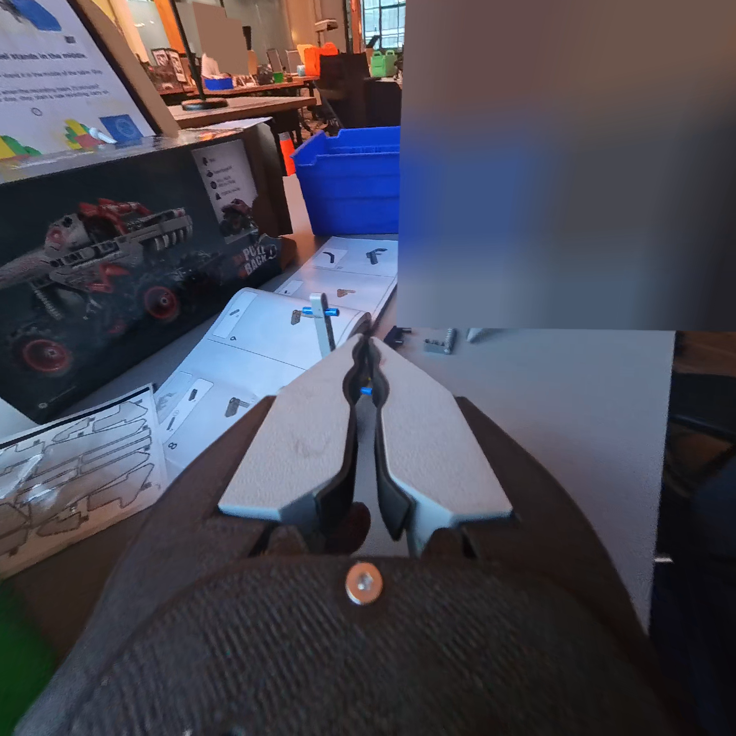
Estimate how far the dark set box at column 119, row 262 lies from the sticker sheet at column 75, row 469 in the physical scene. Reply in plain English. The actual distance between the sticker sheet at column 75, row 469 and the dark set box at column 119, row 262 is close to 15.1 cm.
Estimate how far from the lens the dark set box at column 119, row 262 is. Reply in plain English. In this image, the depth of the dark set box at column 119, row 262 is roughly 23.7 cm.
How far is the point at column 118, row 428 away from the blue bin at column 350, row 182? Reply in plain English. The point at column 118, row 428 and the blue bin at column 350, row 182 sit about 37.3 cm from each other.
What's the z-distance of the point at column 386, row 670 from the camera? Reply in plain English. The camera is separated from the point at column 386, row 670 by 4.1 cm.
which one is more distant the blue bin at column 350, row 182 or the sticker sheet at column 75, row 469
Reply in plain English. Measured from the camera, the farther of the blue bin at column 350, row 182 and the sticker sheet at column 75, row 469 is the blue bin.
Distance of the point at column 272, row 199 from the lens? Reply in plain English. The photo places the point at column 272, row 199 at a depth of 42.0 cm.
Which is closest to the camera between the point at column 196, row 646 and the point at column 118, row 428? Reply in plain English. Depth-wise, of the point at column 196, row 646 and the point at column 118, row 428, the nearer is the point at column 196, row 646.
